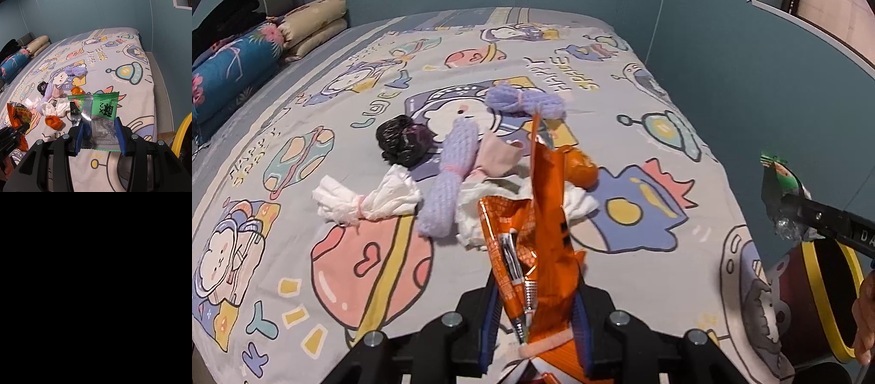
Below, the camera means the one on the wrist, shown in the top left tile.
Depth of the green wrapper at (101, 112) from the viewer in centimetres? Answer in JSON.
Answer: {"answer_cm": 11.5}
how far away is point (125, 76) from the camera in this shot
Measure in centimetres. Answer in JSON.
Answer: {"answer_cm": 35.5}
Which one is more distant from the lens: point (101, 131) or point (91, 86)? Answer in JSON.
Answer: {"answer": "point (91, 86)"}
